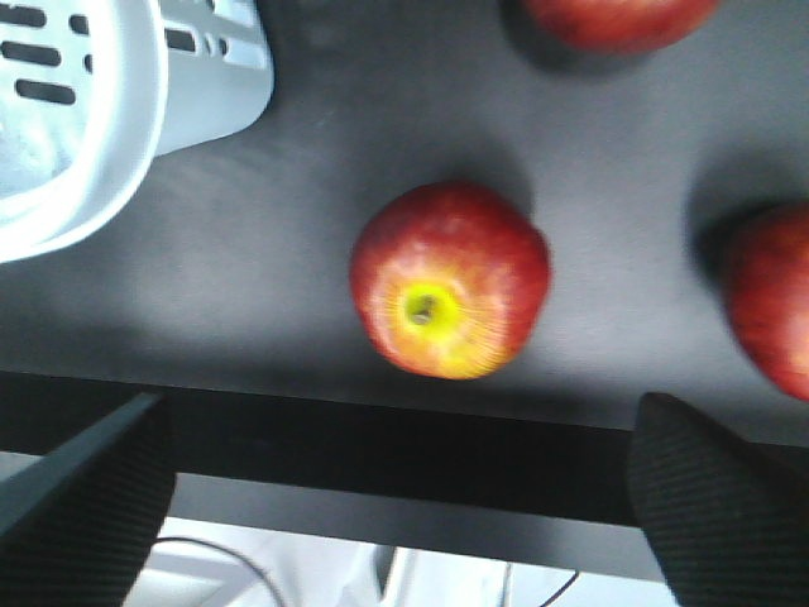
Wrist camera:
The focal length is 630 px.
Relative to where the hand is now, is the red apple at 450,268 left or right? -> right
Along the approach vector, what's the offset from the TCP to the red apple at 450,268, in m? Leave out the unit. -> 0.095
